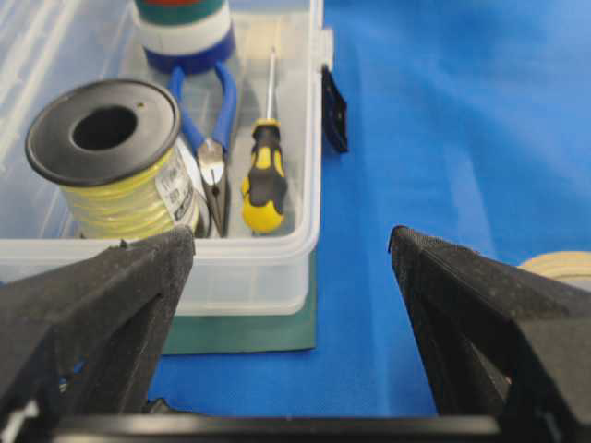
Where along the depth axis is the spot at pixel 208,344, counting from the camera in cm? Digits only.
33.3

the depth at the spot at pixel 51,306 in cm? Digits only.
9.8

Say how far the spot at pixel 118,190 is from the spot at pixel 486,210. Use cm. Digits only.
23.1

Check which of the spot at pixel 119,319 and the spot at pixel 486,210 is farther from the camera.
spot at pixel 486,210

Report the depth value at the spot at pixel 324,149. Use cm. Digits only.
42.3

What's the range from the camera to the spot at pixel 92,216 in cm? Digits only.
32.0

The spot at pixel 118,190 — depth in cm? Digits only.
30.5

